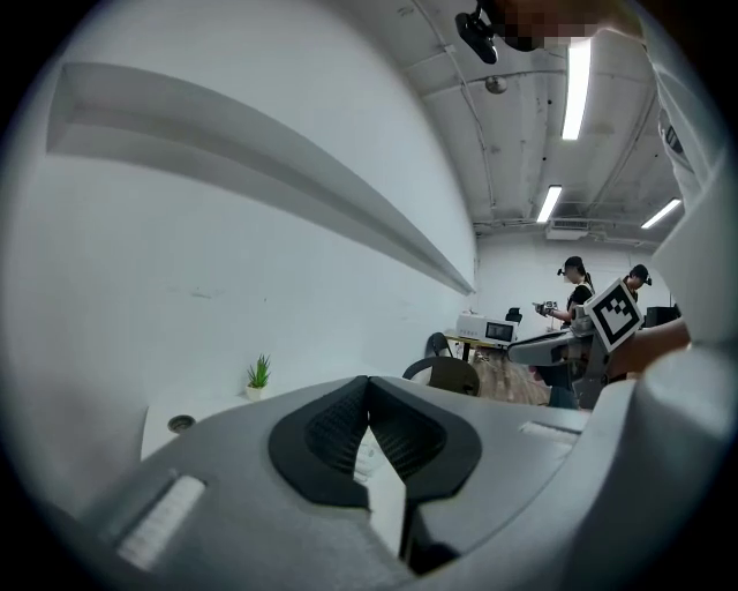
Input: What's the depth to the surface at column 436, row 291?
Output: 174 cm
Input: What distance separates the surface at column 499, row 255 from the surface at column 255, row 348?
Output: 530 cm
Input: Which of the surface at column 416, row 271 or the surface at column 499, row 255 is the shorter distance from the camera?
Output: The surface at column 416, row 271
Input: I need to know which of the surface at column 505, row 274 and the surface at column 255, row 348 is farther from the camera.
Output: The surface at column 505, row 274
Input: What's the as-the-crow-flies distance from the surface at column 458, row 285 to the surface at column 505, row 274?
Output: 231 cm
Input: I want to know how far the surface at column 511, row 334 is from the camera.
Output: 143 cm
